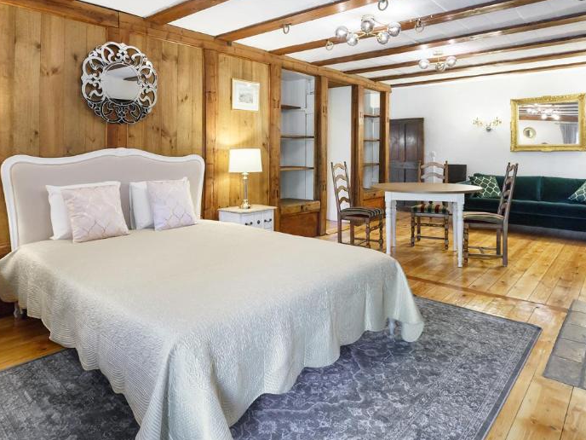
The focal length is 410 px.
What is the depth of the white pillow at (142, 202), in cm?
340.6
